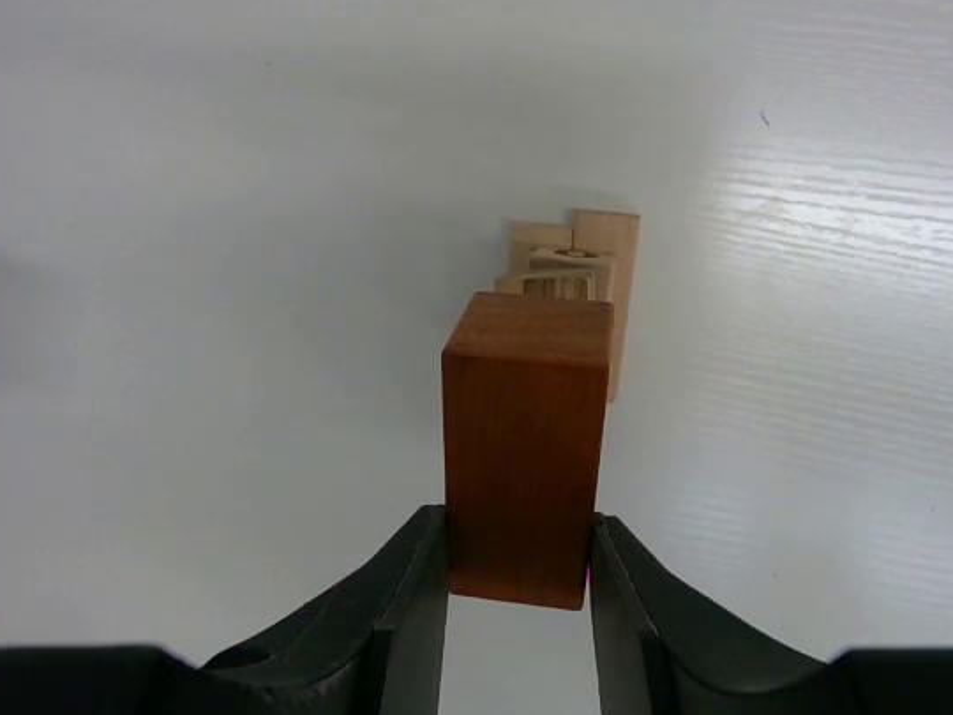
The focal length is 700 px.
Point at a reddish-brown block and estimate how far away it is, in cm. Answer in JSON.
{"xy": [525, 361], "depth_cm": 11.9}
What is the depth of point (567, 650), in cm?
34.8
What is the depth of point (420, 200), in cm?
28.9
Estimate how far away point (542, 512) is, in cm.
13.5
